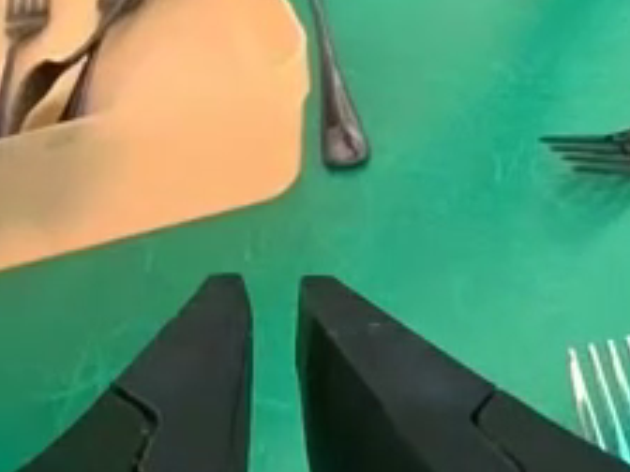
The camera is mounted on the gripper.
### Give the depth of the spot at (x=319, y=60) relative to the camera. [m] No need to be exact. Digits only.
0.42

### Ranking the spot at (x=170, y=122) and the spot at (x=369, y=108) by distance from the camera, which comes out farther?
spot at (x=369, y=108)

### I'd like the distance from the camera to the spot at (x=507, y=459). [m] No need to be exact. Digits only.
0.07

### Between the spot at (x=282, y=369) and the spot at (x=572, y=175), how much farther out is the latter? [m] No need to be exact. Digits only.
0.05

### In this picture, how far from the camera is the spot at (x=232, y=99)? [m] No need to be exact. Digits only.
0.31

